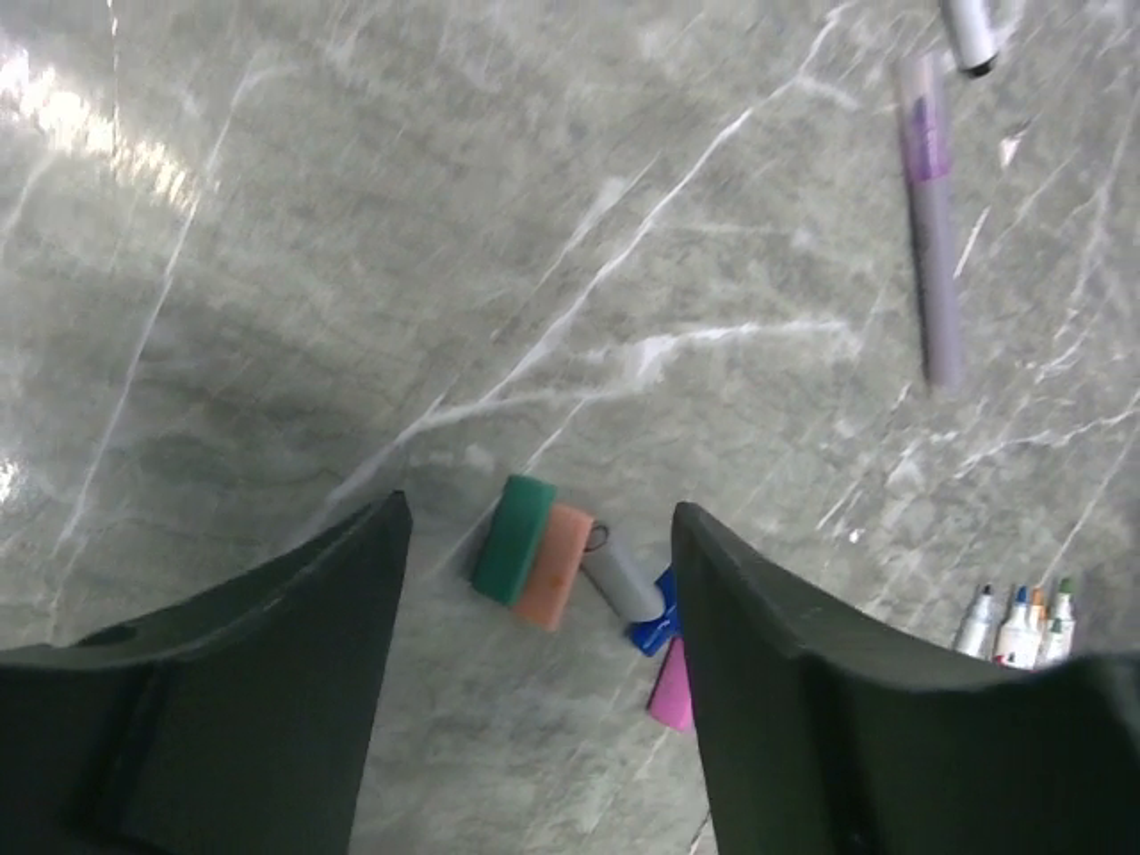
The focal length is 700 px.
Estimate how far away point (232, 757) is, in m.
0.073
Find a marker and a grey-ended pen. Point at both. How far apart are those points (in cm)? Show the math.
Marker: at (971, 36), depth ≈ 23.0 cm
Grey-ended pen: at (920, 72), depth ≈ 22.8 cm
Difference across the image ≈ 2.3 cm
Depth difference = 23.0 - 22.8 = 0.2 cm
Distance = √(difference across the image² + depth difference²) = √(2.3² + 0.2²) = 2.3 cm
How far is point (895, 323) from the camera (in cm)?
24.6
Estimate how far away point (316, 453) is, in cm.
14.6
